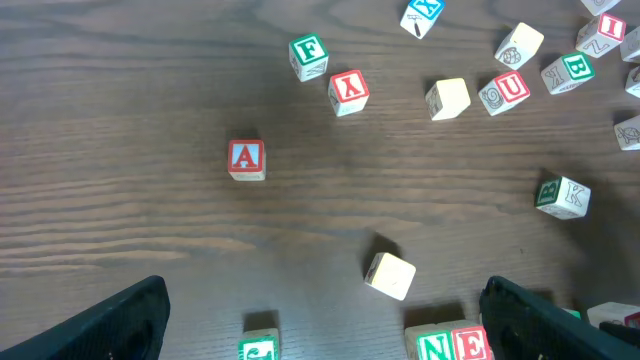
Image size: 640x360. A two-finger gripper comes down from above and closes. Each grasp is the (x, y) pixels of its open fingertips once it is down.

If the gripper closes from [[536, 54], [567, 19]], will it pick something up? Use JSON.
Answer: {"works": false, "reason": "finger_hits_object"}

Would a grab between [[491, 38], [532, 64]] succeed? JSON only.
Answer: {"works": true}

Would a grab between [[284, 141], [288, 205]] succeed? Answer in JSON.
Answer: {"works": false, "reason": "misses"}

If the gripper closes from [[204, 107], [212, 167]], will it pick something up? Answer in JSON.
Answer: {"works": false, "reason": "misses"}

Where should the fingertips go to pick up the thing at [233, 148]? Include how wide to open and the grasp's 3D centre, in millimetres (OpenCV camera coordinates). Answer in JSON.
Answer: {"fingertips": [[221, 164], [278, 163]], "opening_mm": 53, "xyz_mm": [-68, -15, 307]}

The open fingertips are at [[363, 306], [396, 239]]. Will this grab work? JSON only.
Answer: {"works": true}

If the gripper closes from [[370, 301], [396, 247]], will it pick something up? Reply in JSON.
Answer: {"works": true}

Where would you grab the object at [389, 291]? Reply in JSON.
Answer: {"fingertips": [[358, 261], [412, 288]]}

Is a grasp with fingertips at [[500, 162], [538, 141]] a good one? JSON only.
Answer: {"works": false, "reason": "misses"}

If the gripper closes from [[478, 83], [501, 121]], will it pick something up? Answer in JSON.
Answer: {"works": true}

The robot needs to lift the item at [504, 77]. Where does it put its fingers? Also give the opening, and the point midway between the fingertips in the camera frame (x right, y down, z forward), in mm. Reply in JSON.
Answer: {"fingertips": [[465, 98], [530, 103]], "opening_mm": 74, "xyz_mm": [189, -85, 347]}

